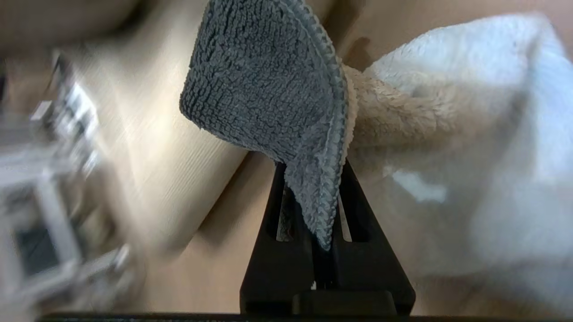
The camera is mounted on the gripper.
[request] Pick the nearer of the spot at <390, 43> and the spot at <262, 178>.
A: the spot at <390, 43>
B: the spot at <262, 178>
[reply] A
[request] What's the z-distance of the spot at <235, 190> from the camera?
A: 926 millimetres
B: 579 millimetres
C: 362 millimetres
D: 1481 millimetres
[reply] C
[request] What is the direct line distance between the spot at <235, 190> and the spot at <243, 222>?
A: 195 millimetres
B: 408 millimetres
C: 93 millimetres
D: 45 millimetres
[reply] D
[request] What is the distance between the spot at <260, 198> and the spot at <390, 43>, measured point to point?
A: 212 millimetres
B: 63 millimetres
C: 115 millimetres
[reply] A
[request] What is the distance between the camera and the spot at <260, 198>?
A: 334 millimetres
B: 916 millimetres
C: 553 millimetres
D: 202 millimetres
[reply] A
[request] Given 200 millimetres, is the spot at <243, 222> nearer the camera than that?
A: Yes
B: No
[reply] B
